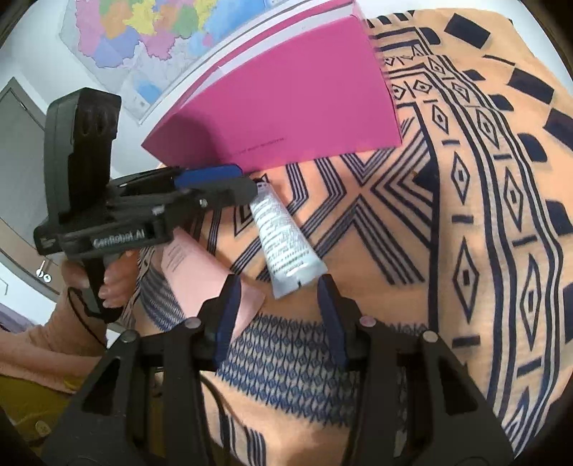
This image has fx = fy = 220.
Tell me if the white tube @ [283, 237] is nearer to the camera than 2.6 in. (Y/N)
N.

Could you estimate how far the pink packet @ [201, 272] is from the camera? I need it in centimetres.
16.4 cm.

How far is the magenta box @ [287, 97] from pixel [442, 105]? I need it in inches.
5.6 in.

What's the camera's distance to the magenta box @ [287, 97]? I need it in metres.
0.139 m.

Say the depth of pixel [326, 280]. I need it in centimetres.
10.8 cm.

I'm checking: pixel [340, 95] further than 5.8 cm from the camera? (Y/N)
Y.

